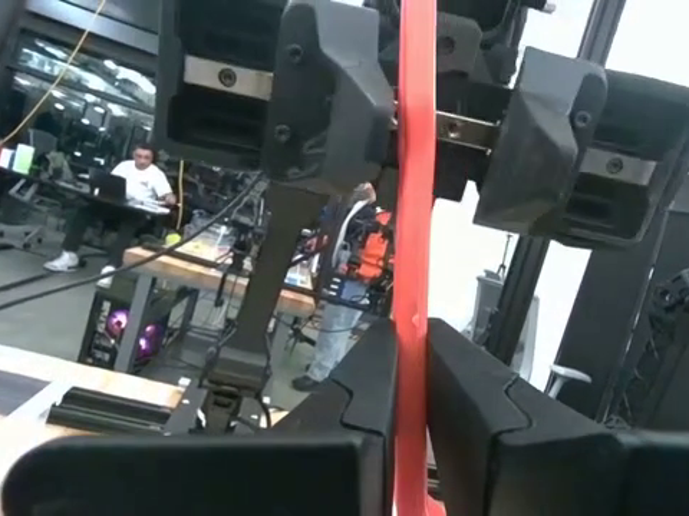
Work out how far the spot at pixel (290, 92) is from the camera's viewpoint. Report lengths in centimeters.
Maybe 15.7 cm.
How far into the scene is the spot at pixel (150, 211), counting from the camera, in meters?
It's roughly 3.984 m from the lens.
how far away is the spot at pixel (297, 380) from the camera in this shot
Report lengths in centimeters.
That's 330.8 cm.
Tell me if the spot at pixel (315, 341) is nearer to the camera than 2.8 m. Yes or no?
No.
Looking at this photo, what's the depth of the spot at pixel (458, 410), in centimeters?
7.2 cm or so.
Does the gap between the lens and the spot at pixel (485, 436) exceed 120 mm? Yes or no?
No.
